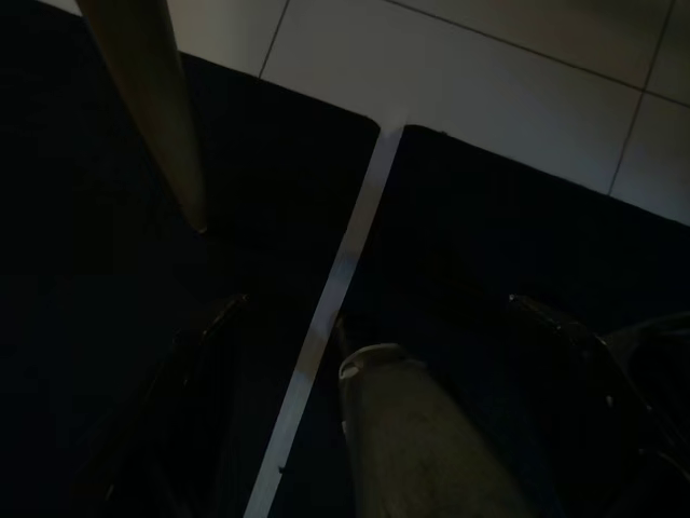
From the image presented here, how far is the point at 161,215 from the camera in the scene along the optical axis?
1.708 ft

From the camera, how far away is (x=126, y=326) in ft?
1.689

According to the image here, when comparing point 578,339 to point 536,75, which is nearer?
point 578,339

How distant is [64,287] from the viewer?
0.510 metres

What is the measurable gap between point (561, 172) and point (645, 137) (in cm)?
13.0

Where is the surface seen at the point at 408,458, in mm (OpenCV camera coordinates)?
(24, 75, 163)

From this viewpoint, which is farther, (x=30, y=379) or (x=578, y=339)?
(x=30, y=379)

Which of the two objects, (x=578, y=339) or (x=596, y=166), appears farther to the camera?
(x=596, y=166)

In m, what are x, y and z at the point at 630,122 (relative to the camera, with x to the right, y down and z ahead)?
(0.380, -0.183, 0.573)

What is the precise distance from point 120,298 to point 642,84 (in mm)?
726

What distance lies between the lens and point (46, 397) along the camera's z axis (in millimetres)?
508

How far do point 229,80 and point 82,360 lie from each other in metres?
0.383

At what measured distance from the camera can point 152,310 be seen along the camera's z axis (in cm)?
51.8

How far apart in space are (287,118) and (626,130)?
448mm

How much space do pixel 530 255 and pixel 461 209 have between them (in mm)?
106

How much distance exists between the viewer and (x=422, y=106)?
0.552 metres

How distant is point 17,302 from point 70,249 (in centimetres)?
8.6

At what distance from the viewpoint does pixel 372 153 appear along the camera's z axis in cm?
54.4

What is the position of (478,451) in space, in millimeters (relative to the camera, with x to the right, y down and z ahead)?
(51, 73, 164)

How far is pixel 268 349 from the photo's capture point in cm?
52.9

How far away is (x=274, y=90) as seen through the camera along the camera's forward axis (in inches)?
21.29
